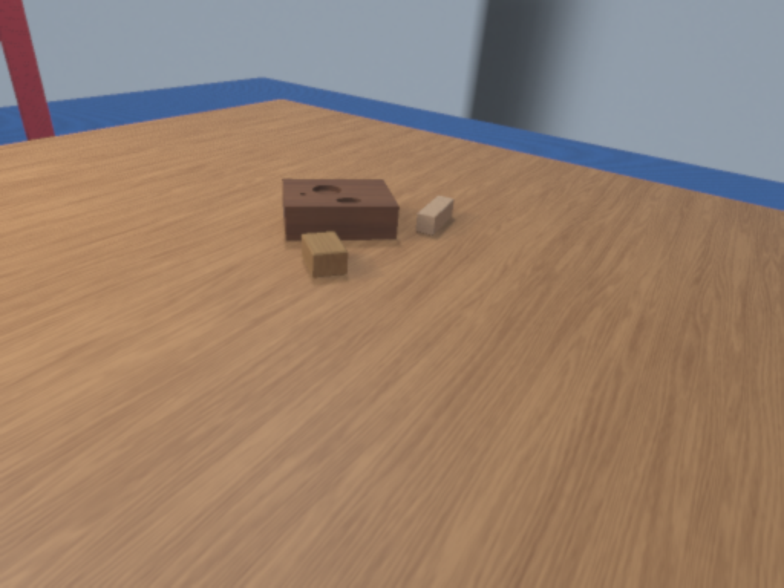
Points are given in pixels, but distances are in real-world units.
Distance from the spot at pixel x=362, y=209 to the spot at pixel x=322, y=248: 3.0 inches
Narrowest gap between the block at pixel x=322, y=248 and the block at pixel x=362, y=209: 1.1 inches
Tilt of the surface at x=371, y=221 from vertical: 0°
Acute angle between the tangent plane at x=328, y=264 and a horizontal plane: 90°
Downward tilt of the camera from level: 30°
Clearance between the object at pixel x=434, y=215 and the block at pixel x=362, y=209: 0.9 inches
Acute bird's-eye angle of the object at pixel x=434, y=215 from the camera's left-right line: 66°
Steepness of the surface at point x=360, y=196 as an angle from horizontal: 2°
